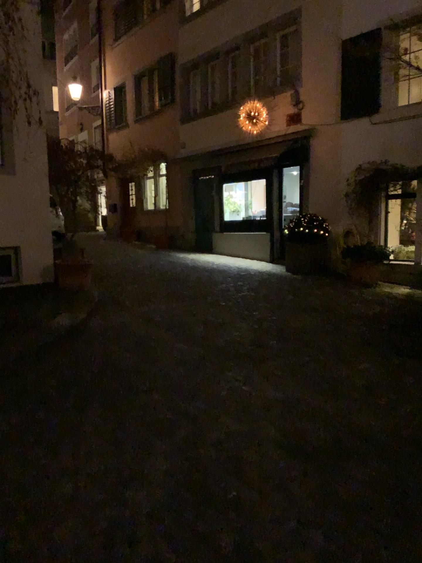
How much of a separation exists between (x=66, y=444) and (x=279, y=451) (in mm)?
1203

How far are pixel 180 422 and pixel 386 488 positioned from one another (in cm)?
125

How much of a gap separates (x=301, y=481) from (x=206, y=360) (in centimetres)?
190

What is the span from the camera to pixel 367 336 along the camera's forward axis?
480 cm

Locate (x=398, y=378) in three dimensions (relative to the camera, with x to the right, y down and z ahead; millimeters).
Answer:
(1487, 815, 3703)

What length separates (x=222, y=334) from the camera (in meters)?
4.94

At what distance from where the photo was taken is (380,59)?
432 centimetres

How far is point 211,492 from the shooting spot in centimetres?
221

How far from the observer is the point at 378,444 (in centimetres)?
269

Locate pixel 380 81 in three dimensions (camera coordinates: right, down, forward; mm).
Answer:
(1643, -1872, 4516)

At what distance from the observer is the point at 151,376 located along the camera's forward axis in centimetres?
375

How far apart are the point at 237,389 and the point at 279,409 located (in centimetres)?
43

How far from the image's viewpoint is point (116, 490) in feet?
7.29

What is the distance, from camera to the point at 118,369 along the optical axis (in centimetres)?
389

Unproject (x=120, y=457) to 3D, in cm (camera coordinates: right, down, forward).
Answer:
(-48, 98, 253)

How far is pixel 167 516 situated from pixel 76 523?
38 cm

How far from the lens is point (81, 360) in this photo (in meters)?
4.09
